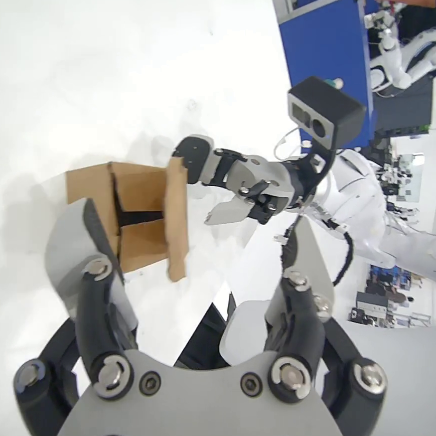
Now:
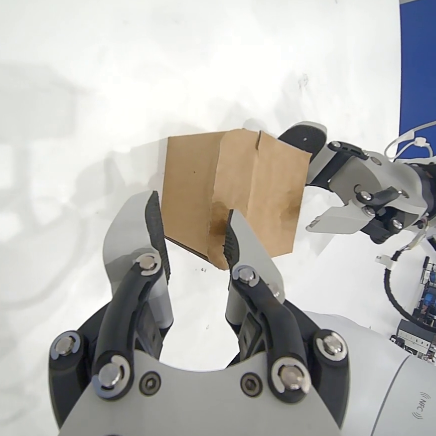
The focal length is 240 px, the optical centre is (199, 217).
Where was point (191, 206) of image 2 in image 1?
hidden
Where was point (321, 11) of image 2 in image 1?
[199, 45]
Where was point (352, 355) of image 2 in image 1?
hidden
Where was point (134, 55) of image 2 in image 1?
[25, 108]
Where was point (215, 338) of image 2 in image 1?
[156, 337]
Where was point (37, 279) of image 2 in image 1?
out of view
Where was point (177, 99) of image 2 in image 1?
[73, 137]
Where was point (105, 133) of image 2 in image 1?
[9, 175]
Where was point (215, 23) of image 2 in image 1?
[97, 71]
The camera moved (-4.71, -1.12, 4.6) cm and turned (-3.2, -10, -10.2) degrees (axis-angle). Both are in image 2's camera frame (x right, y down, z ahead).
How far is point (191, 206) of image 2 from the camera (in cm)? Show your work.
Match in image 1: hidden, so can't triangulate
Depth by eye ≈ 16.3 cm
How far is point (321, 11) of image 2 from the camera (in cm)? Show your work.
Match in image 1: (199, 45)
Lens distortion: too large to triangulate
Depth by eye ≈ 28.4 cm
